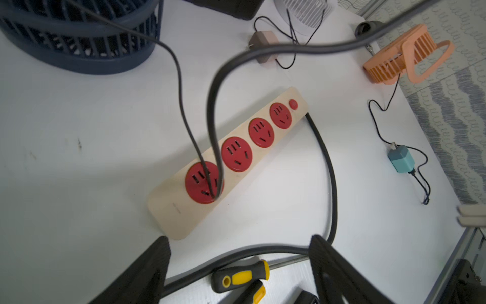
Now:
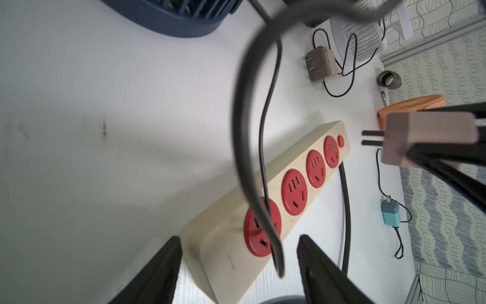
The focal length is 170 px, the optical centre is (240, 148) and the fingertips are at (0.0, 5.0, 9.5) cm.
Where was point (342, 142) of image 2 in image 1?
[295, 104]
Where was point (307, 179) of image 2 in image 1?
[251, 141]
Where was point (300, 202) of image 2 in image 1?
[243, 160]
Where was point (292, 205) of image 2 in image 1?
[235, 163]
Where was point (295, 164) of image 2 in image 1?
[235, 132]
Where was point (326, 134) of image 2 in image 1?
[273, 102]
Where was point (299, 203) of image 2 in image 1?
[243, 161]
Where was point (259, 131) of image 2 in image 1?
[209, 117]
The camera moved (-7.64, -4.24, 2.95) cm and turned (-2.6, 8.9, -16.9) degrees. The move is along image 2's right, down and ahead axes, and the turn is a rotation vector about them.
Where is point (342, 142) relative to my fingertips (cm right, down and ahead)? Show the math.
Same point in image 1: (295, 104)
Lens distortion: small
With the camera's turn undone = (295, 104) rotated by (2.6, -8.9, 16.9) degrees = (279, 111)
Disparity in x = 279 - 342 = -63 px
Pixels from centre = 279 - 240 = 39 px
Depth = (focal length * move right - pixels from centre * move ahead) / disparity = (170 * (-7.64) - 39 * 2.95) / (-63) = (-1298.8 - 115.05) / (-63) = -1413.85 / (-63) = 22.4 cm
Right of the camera = (x - centre x) * depth / focal length = (342 - 240) * 22.4 / 170 = 13.4 cm
Down from the camera = (y - centre y) * depth / focal length = (142 - 148) * 22.4 / 170 = -0.8 cm
Offset = (right, down, depth) - fingertips = (13.4, -0.8, 22.4) - (0.0, 5.0, 9.5) = (13.4, -5.8, 12.9) cm
Between the fingers? no
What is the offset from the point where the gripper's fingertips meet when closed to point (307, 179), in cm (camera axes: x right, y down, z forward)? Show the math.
Same point in image 1: (251, 141)
Lens distortion: small
With the camera's turn undone = (251, 141) rotated by (2.6, -8.9, 16.9) degrees = (228, 133)
Disparity in x = 228 - 307 = -79 px
Pixels from centre = 228 - 240 = -12 px
Depth = (focal length * move right - pixels from centre * move ahead) / disparity = (170 * (-7.64) - (-12) * 2.95) / (-79) = (-1298.8 - (-35.4)) / (-79) = -1263.4 / (-79) = 16.0 cm
Right of the camera ~ 6.3 cm
Down from the camera ~ 2.7 cm
Offset = (right, down, depth) - fingertips = (6.3, 2.7, 16.0) - (0.0, 5.0, 9.5) = (6.3, -2.3, 6.5) cm
Between the fingers? no
